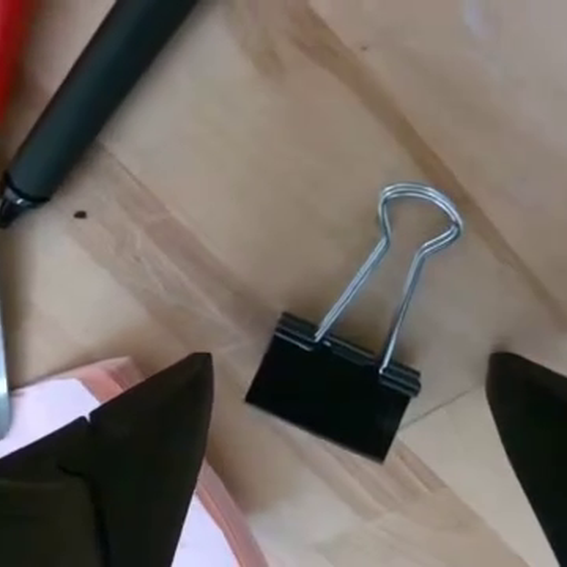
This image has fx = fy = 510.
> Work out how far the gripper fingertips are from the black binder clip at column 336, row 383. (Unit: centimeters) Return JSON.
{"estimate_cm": 0.9}
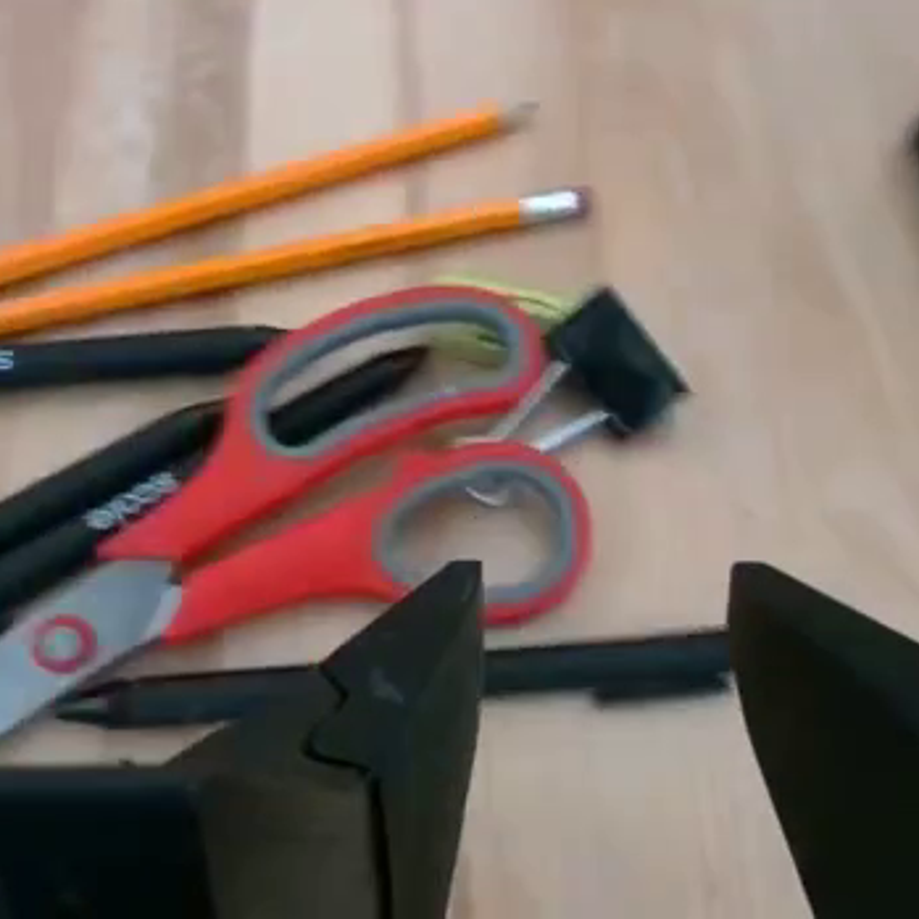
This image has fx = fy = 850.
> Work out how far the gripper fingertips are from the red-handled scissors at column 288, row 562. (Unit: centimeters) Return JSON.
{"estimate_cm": 8.4}
